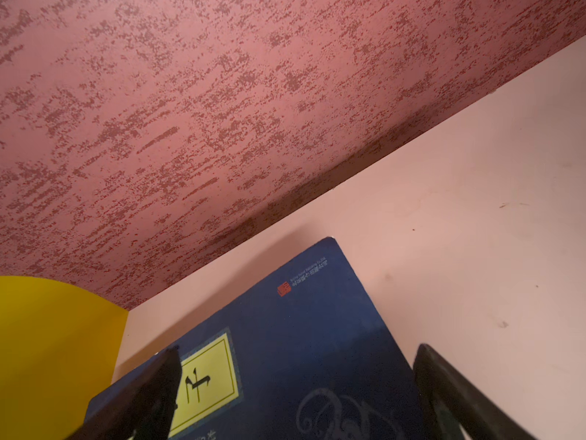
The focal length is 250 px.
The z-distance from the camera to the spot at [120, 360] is 19.4 centimeters.
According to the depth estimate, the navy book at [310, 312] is 12.2 centimeters from the camera.
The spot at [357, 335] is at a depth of 10.8 centimeters.
